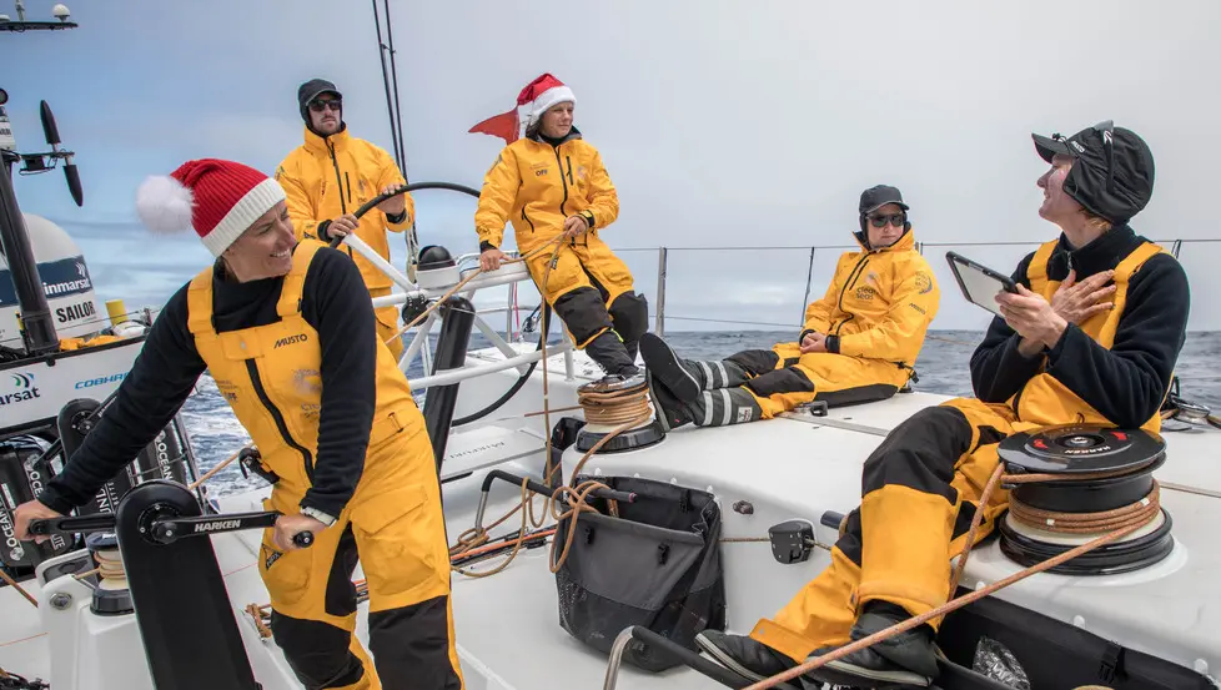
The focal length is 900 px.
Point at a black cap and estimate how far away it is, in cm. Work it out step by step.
Pixel: (1104, 169)
Opposite edges: (1030, 135), (1147, 199)
Span in pixels = sqrt((1147 - 1030)**2 + (199 - 135)**2) = 133 px
True span ~ 30.9 cm
Depth = focal length * true span / span in pixels = 900 * 30.9 / 133 = 209.1 cm
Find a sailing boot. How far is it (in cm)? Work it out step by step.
Pixel: (883, 655)
Opposite edges: (803, 676), (931, 643)
Span in pixels = sqrt((931 - 803)**2 + (676 - 643)**2) = 132 px
True span ~ 25.9 cm
Depth = focal length * true span / span in pixels = 900 * 25.9 / 132 = 176.6 cm
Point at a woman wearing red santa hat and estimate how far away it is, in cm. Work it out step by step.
Pixel: (296, 428)
Opposite edges: (176, 170), (412, 686)
Span in pixels = sqrt((412 - 176)**2 + (686 - 170)**2) = 567 px
True span ~ 129.5 cm
Depth = focal length * true span / span in pixels = 900 * 129.5 / 567 = 205.6 cm
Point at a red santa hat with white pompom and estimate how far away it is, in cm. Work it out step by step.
Pixel: (207, 201)
Opposite edges: (136, 205), (284, 196)
Span in pixels = sqrt((284 - 136)**2 + (205 - 196)**2) = 148 px
True span ~ 30.7 cm
Depth = focal length * true span / span in pixels = 900 * 30.7 / 148 = 186.7 cm
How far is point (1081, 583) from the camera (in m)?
1.877
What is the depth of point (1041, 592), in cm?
188.4
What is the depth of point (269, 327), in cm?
198.8
